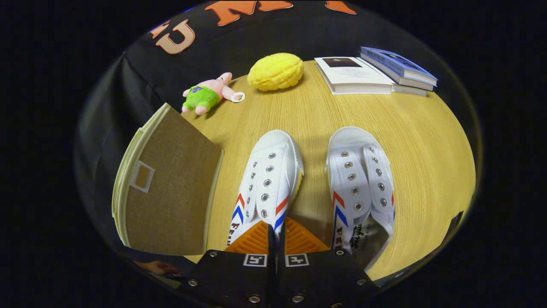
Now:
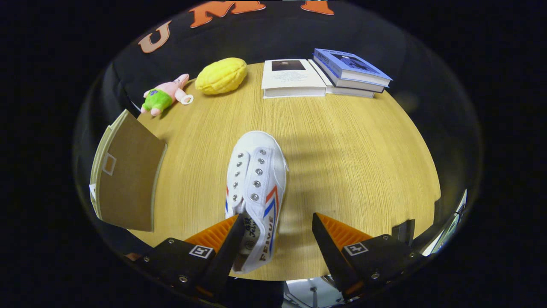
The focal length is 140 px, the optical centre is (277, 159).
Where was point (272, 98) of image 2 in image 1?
[341, 94]
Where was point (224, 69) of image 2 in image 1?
[283, 63]
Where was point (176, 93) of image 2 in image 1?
[223, 90]
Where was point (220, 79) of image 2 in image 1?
[281, 72]
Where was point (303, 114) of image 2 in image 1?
[382, 112]
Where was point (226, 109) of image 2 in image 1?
[296, 105]
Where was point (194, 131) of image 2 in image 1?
[260, 130]
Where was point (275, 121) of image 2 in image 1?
[359, 118]
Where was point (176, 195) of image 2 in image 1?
hidden
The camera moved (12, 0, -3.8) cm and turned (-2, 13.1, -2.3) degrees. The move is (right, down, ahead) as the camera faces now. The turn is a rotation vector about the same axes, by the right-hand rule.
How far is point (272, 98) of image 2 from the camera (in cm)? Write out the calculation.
Match in image 1: (341, 94)
Lens distortion: too large to triangulate
Depth: about 35.2 cm
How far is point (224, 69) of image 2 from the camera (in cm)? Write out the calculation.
Match in image 1: (283, 63)
Lens distortion: too large to triangulate
Depth: about 30.6 cm
